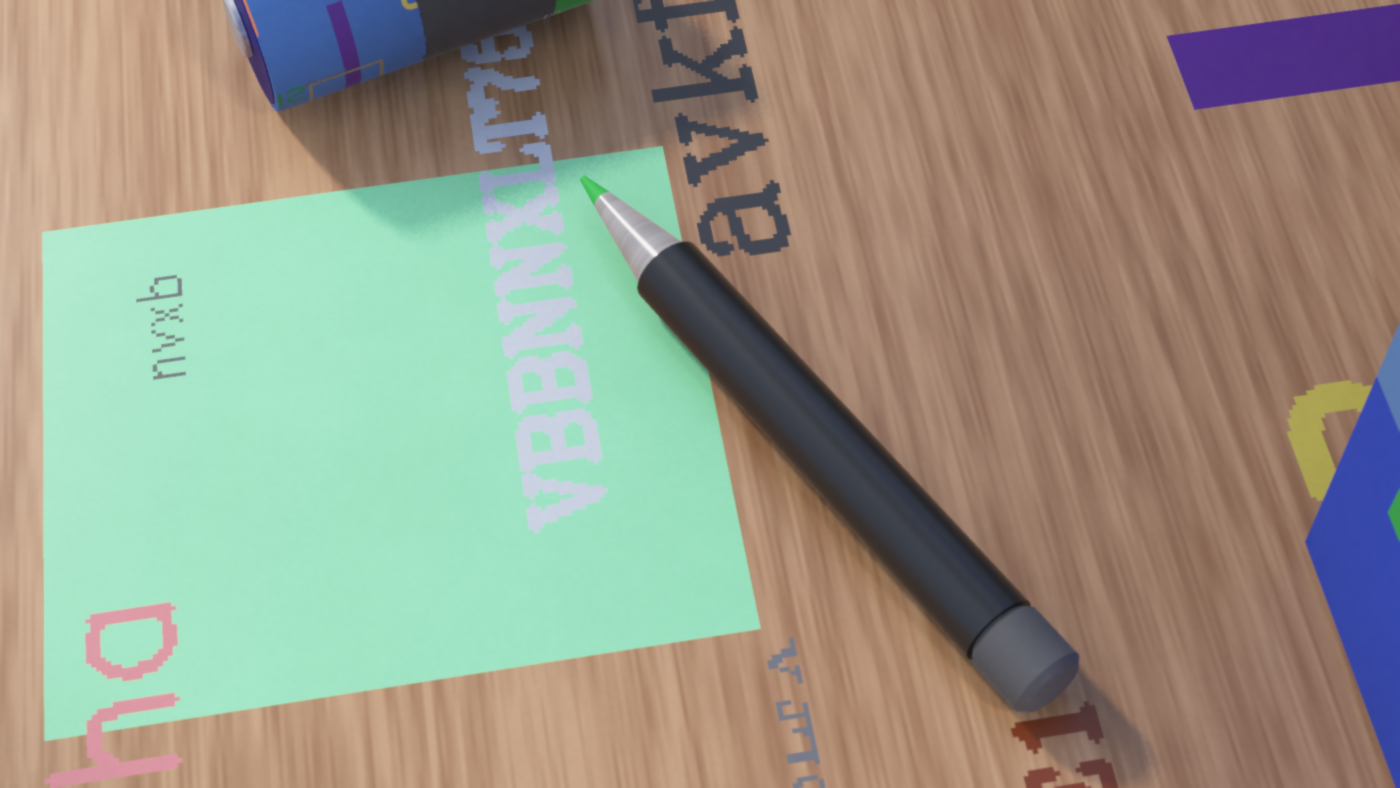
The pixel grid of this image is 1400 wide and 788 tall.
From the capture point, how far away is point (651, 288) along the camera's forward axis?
290 millimetres

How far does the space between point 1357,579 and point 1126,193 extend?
71mm

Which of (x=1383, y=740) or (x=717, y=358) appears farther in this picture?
(x=717, y=358)

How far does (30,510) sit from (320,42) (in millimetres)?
74

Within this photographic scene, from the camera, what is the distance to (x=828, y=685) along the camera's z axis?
10.48 inches

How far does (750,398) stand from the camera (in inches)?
11.04

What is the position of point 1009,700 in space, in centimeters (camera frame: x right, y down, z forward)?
(3.6, 3.6, 25.9)

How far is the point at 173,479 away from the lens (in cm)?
28.4

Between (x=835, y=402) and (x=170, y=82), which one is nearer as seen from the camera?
(x=835, y=402)

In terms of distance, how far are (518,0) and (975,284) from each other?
76mm

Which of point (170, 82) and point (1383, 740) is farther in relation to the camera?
point (170, 82)

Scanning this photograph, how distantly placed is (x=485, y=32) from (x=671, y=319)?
5.6 centimetres

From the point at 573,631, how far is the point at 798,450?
1.41 inches

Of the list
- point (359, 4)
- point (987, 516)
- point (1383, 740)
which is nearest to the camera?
point (1383, 740)

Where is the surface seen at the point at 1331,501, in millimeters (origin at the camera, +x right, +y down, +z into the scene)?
(75, 13, 264)

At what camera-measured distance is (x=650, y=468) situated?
0.283 meters

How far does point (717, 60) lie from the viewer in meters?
0.321

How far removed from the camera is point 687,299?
0.286 meters

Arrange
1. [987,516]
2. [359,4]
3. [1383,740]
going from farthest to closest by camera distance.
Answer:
1. [359,4]
2. [987,516]
3. [1383,740]

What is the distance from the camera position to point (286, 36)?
0.299m

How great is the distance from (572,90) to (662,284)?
44 mm

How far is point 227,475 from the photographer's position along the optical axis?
11.17 inches

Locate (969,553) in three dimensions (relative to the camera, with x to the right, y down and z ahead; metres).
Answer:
(0.032, 0.019, 0.265)
